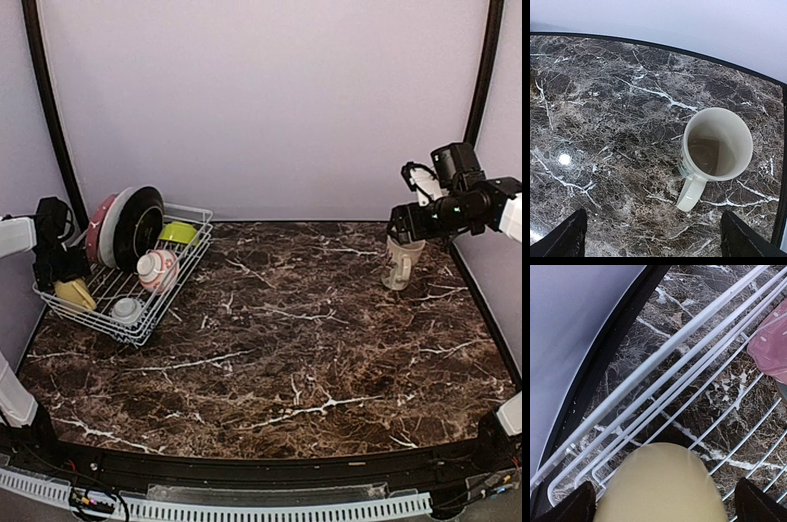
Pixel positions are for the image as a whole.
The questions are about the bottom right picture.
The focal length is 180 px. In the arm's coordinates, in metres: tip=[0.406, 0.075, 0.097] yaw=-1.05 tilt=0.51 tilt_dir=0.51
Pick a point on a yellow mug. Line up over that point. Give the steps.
Yellow mug: at (661, 479)
Where the gripper would land: (666, 491)
Gap right in the picture ≈ -0.002 m
Gap up in the picture ≈ 0.010 m
Picture right, in the arm's axes = (cos(yaw), sin(yaw)) = (cos(-1.05), sin(-1.05)) = (0.498, -0.867)
Picture up, in the arm's axes = (-sin(yaw), cos(yaw)) = (0.867, 0.498)
Move = gap right * picture right + gap up * picture up = -0.002 * (0.498, -0.867) + 0.010 * (0.867, 0.498) = (0.008, 0.007) m
New position = tip + move = (0.406, 0.075) + (0.008, 0.007) = (0.414, 0.082) m
Distance to move = sqrt(0.008^2 + 0.007^2) = 0.011 m
Lined up to begin with (within 0.02 m)? 0.011 < 0.02, so yes
